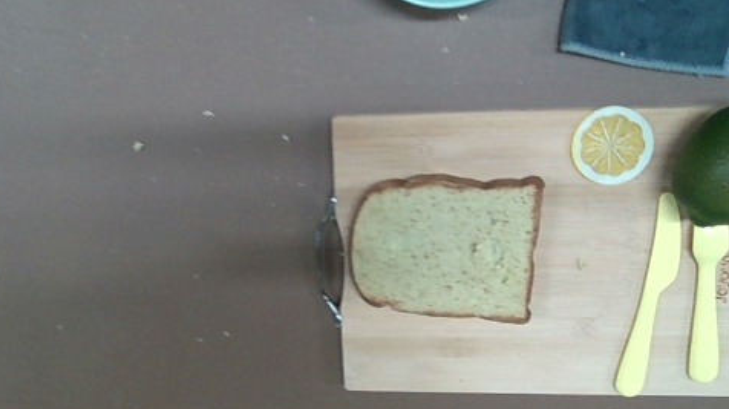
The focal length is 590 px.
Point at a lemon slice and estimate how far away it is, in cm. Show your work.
Location: (613, 143)
Edges: (583, 175), (642, 116)
Size in pixels = √((642 − 583)² + (175 − 116)²) = 83 px
Physical size ≈ 5.7 cm
Depth = focal length × physical size ÷ size in pixels = 590 × 5.7 ÷ 83 = 40.5 cm
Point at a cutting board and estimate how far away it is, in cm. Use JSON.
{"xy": [596, 227], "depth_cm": 45.5}
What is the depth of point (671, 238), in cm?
44.9
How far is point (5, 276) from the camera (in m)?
0.530
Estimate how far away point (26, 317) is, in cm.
54.0
